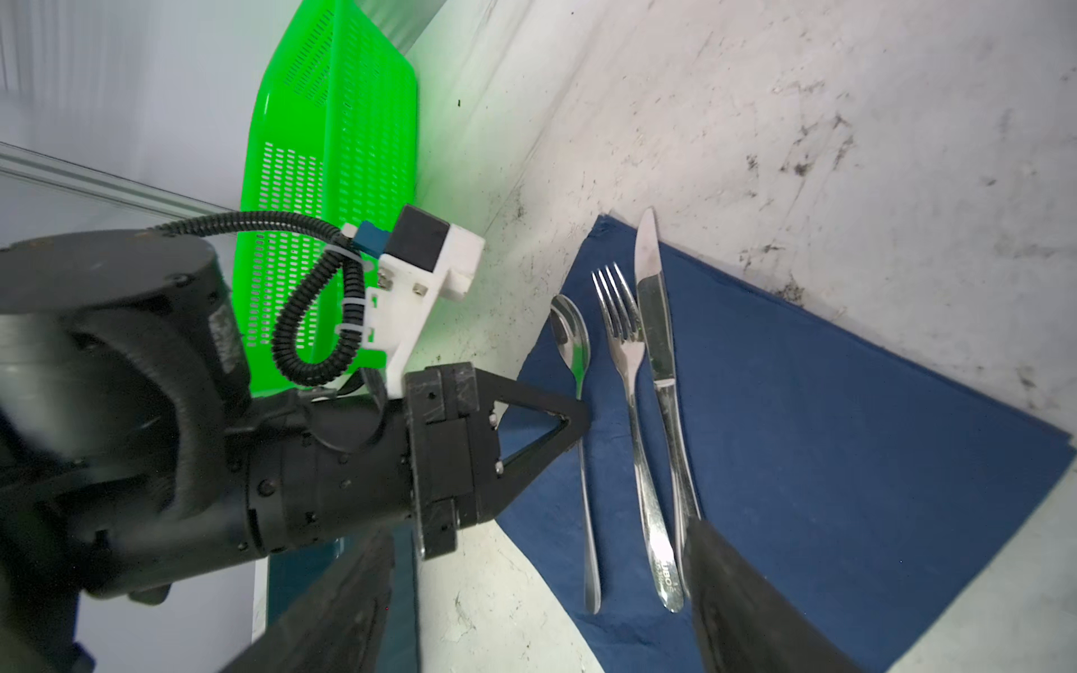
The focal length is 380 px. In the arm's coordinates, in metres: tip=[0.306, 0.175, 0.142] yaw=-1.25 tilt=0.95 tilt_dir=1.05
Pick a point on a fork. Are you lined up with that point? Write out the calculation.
Fork: pixel (622, 321)
Where the gripper would land if it went straight down: (699, 474)
Offset right in the image ≈ -0.036 m
Offset up in the image ≈ 0.076 m
Image right, in the arm's axes = (cos(yaw), sin(yaw)) = (cos(-1.25), sin(-1.25)) = (0.315, -0.949)
Image up, in the arm's axes = (-sin(yaw), cos(yaw)) = (0.949, 0.315)
Move = offset right × image right + offset up × image up = -0.036 × (0.315, -0.949) + 0.076 × (0.949, 0.315) = (0.061, 0.058) m
New position = tip + move = (0.306, 0.175) + (0.061, 0.058) = (0.367, 0.233) m
Length of the move = √(0.061² + 0.058²) = 0.084 m
Lined up (within 0.02 m)? 0.084 ≥ 0.02, so no
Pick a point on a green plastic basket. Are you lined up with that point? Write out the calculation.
Green plastic basket: pixel (331, 146)
Where the gripper would land if it went straight down: (699, 474)
Offset right in the image ≈ -0.215 m
Offset up in the image ≈ 0.212 m
Image right, in the arm's axes = (cos(yaw), sin(yaw)) = (cos(-1.25), sin(-1.25)) = (0.315, -0.949)
Image up, in the arm's axes = (-sin(yaw), cos(yaw)) = (0.949, 0.315)
Move = offset right × image right + offset up × image up = -0.215 × (0.315, -0.949) + 0.212 × (0.949, 0.315) = (0.133, 0.271) m
New position = tip + move = (0.306, 0.175) + (0.133, 0.271) = (0.439, 0.446) m
Length of the move = √(0.133² + 0.271²) = 0.302 m
Lined up (within 0.02 m)? 0.302 ≥ 0.02, so no
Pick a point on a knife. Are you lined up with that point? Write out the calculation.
Knife: pixel (652, 300)
Where the gripper would land if it went straight down: (699, 474)
Offset right in the image ≈ -0.017 m
Offset up in the image ≈ 0.084 m
Image right, in the arm's axes = (cos(yaw), sin(yaw)) = (cos(-1.25), sin(-1.25)) = (0.315, -0.949)
Image up, in the arm's axes = (-sin(yaw), cos(yaw)) = (0.949, 0.315)
Move = offset right × image right + offset up × image up = -0.017 × (0.315, -0.949) + 0.084 × (0.949, 0.315) = (0.074, 0.043) m
New position = tip + move = (0.306, 0.175) + (0.074, 0.043) = (0.380, 0.218) m
Length of the move = √(0.074² + 0.043²) = 0.086 m
Lined up (within 0.02 m)? 0.086 ≥ 0.02, so no
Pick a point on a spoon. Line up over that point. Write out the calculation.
Spoon: pixel (566, 321)
Where the gripper would land if it went straight down: (699, 474)
Offset right in the image ≈ -0.072 m
Offset up in the image ≈ 0.080 m
Image right, in the arm's axes = (cos(yaw), sin(yaw)) = (cos(-1.25), sin(-1.25)) = (0.315, -0.949)
Image up, in the arm's axes = (-sin(yaw), cos(yaw)) = (0.949, 0.315)
Move = offset right × image right + offset up × image up = -0.072 × (0.315, -0.949) + 0.080 × (0.949, 0.315) = (0.053, 0.094) m
New position = tip + move = (0.306, 0.175) + (0.053, 0.094) = (0.359, 0.269) m
Length of the move = √(0.053² + 0.094²) = 0.108 m
Lined up before moving (within 0.02 m)? 0.108 ≥ 0.02, so no
